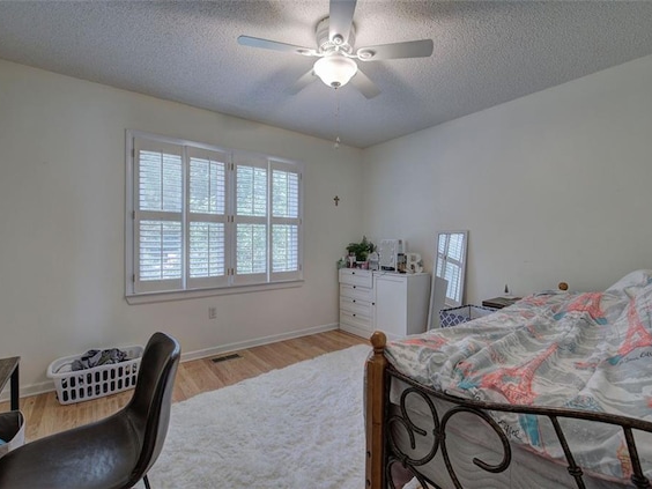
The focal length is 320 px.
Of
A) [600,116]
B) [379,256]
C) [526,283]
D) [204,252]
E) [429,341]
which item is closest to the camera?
[429,341]

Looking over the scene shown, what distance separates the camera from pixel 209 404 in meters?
2.45

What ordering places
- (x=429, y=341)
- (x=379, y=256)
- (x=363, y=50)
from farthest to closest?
1. (x=379, y=256)
2. (x=363, y=50)
3. (x=429, y=341)

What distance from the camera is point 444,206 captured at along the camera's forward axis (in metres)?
3.62

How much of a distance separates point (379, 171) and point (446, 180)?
1109 mm

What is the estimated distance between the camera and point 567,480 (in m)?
0.84

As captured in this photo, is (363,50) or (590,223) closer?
(363,50)

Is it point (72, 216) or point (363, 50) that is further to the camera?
point (72, 216)

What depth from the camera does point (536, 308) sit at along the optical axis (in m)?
2.05

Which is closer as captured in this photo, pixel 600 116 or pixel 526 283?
pixel 600 116

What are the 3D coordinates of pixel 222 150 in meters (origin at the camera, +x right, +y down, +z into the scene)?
(-1.12, -1.02, 3.51)

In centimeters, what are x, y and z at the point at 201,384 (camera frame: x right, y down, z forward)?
(-108, 122, 282)

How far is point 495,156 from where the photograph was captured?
3.15 meters

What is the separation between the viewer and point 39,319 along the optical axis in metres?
2.71

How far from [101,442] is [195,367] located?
1855 millimetres

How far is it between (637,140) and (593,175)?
13.4 inches

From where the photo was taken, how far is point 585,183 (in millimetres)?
2543

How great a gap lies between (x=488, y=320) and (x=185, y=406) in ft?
7.27

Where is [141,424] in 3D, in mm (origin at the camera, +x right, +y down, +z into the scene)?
(-842, 827, 1496)

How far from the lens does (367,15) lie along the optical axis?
191cm

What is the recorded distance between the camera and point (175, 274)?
128 inches

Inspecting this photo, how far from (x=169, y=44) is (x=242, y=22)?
2.02 feet

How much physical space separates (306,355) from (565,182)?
9.74ft
